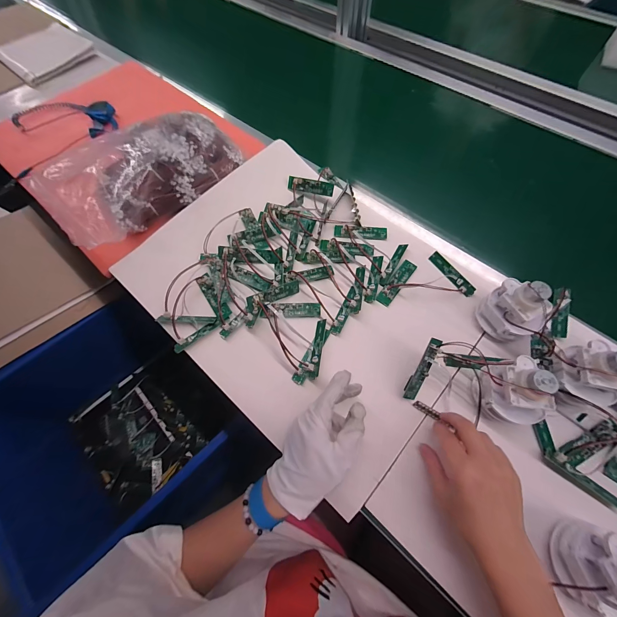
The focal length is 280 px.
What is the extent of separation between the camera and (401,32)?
82.8 centimetres

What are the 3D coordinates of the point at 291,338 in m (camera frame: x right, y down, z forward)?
(-0.024, 0.042, 0.394)

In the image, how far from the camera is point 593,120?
2.229ft

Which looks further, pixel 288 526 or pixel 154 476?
pixel 154 476

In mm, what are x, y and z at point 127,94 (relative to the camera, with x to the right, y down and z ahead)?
(-418, -496, 654)

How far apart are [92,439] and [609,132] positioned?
1.51 meters

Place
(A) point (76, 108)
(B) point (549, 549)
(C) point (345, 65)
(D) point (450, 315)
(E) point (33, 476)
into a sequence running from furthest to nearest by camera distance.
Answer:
(C) point (345, 65) > (E) point (33, 476) > (A) point (76, 108) > (D) point (450, 315) > (B) point (549, 549)

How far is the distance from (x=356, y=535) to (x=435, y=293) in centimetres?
43.5

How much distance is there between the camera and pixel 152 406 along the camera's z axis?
0.79m

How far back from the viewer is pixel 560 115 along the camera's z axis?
0.72m

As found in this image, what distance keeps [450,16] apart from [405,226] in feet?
5.11

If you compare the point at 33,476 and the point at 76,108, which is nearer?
the point at 76,108

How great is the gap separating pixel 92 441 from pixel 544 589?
3.059ft

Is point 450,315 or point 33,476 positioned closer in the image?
point 450,315

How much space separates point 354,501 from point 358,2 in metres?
1.12

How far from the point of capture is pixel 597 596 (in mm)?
258

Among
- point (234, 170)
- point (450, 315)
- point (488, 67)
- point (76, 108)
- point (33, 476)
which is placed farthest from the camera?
point (488, 67)

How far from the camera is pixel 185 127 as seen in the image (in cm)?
46.8

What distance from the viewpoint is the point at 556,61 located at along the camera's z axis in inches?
47.30

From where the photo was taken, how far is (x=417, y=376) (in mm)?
346

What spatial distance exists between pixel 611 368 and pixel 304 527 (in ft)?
1.54

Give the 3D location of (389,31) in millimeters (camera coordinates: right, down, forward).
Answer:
(239, -816, 830)

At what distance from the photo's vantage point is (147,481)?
70.8 cm
